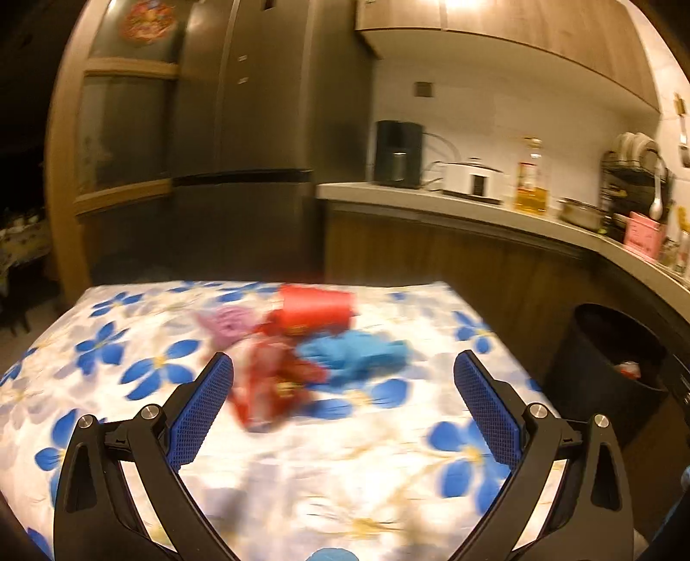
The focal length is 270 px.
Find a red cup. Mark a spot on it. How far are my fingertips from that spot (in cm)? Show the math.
Where the fingertips would meet: at (343, 352), depth: about 13.1 cm
Red cup: at (317, 304), depth: about 28.4 cm
Ahead = object depth - fingertip depth = 28.4 - 13.1 = 15.3 cm
Right of the fingertips: about -2.8 cm
Down from the fingertips: about -1.1 cm
Total distance = sqrt(ahead^2 + right^2 + down^2) = sqrt(15.3^2 + (-2.8)^2 + (-1.1)^2) = 15.6 cm
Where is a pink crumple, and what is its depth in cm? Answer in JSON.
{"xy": [229, 326], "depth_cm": 27.5}
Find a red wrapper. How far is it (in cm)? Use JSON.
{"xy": [276, 380], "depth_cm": 20.2}
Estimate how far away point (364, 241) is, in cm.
88.8
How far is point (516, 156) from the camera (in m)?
1.00
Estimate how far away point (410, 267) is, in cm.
86.0
